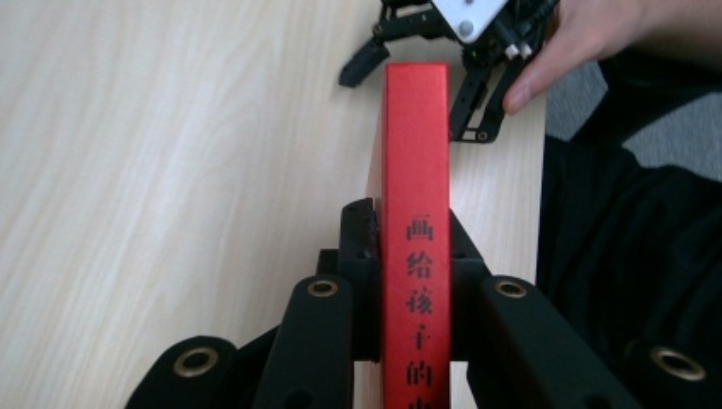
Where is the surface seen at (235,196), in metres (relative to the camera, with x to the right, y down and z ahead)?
(-0.090, -0.006, 0.267)

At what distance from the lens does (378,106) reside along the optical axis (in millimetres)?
293

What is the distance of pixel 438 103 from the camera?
77mm

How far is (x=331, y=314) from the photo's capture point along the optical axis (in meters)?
0.065

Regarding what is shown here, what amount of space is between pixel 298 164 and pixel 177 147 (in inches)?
3.53

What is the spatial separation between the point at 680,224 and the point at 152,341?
0.404m

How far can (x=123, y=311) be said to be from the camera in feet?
0.796

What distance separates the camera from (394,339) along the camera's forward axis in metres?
0.071

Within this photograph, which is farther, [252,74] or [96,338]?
[252,74]

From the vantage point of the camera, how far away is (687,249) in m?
0.277

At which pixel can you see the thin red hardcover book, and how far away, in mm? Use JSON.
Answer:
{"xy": [418, 256], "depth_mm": 73}

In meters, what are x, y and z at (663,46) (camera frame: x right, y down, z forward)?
(0.229, -0.120, 0.278)

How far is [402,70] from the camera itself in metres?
0.078

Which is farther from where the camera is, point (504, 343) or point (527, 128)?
point (527, 128)

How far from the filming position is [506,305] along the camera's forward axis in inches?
2.63

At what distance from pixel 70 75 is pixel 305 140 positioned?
18.5 cm

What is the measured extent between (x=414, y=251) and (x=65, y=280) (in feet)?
0.893

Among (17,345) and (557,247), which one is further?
(557,247)
